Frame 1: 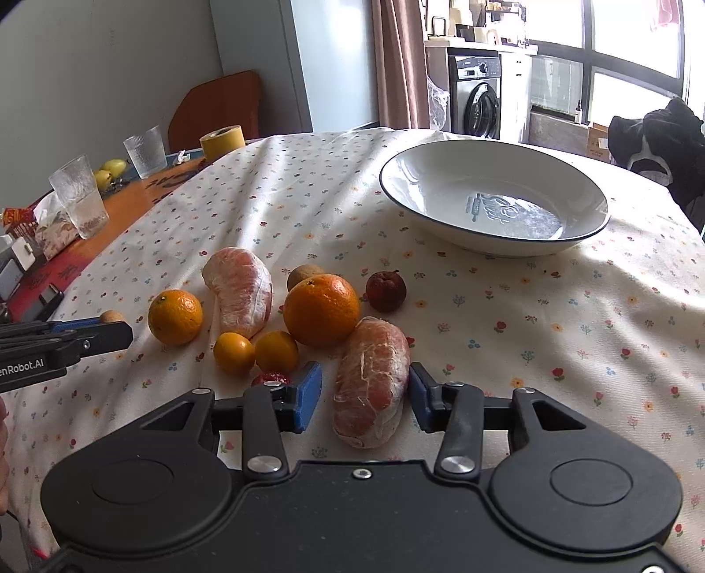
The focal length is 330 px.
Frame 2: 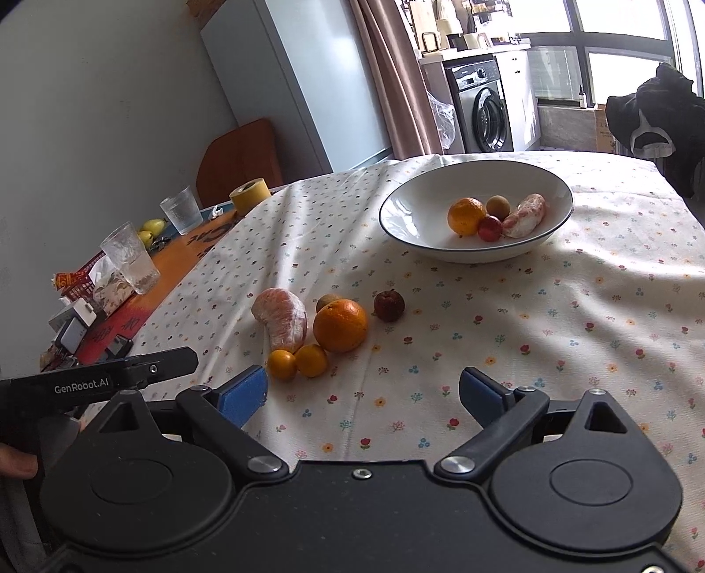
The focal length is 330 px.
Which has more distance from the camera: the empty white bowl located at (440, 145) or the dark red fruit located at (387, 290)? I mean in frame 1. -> The more distant is the empty white bowl.
